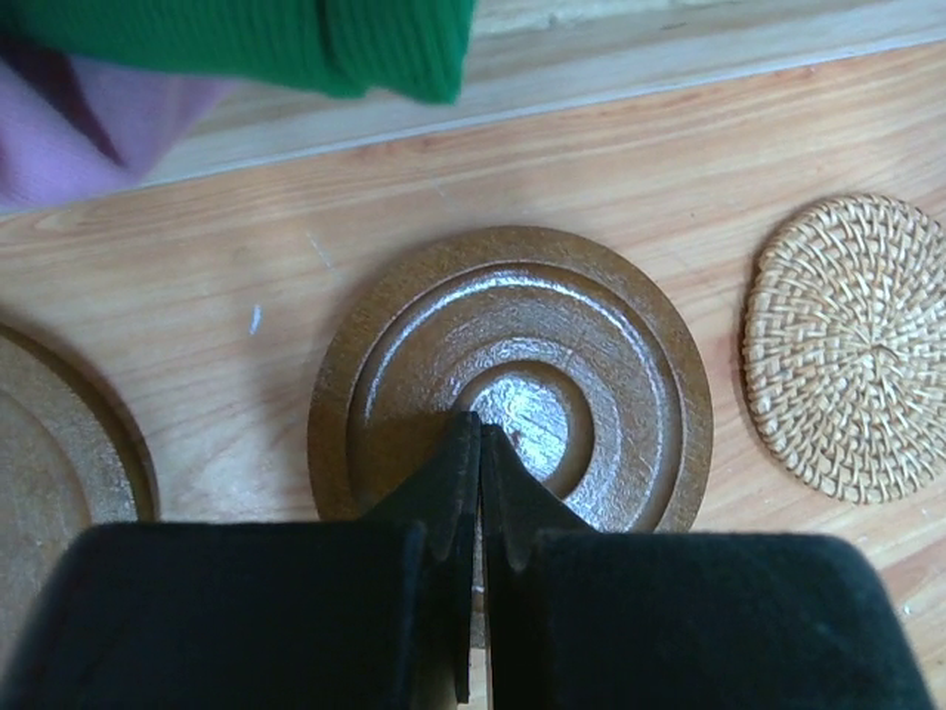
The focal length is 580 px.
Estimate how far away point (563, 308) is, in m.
0.150
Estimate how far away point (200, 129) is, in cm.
11.0
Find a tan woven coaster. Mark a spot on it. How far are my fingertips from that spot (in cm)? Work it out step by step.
Where the fingertips would meet: at (479, 432), depth ≈ 14.9 cm
Tan woven coaster: at (846, 318), depth ≈ 18.1 cm
Forward = object depth - fingertip depth = 18.1 - 14.9 = 3.2 cm
Right of the fingertips ≈ 11.6 cm
Down from the fingertips ≈ -3.2 cm
Total distance = √(forward² + right² + down²) = √(3.2² + 11.6² + (-3.2)²) = 12.5 cm
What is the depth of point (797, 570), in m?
0.032
